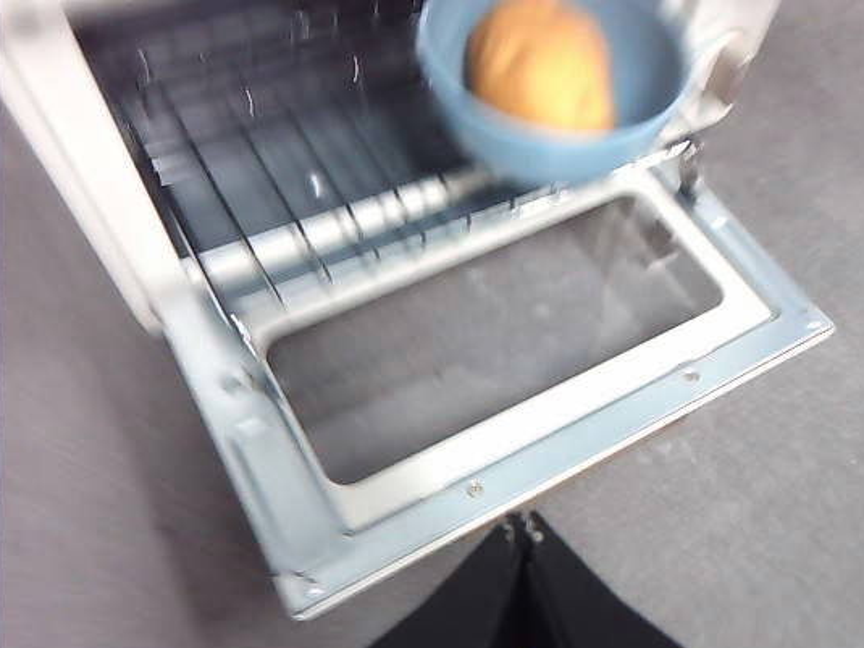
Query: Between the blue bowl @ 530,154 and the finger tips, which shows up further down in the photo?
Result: the finger tips
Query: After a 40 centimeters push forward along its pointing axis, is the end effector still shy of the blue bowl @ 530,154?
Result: no
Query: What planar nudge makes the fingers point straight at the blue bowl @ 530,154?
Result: right: 0.3 centimeters, up: 5.5 centimeters
